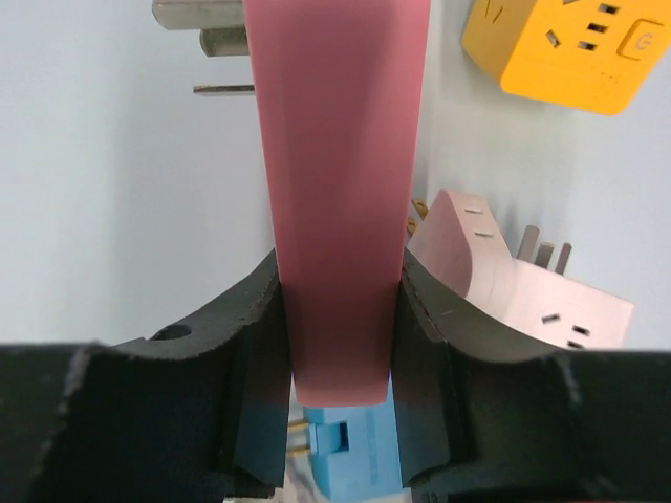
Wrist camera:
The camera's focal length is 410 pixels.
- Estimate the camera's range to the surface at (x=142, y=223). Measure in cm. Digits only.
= 18.7
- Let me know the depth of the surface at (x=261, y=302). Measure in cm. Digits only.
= 9.2
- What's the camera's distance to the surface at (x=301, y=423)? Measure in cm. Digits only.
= 19.2
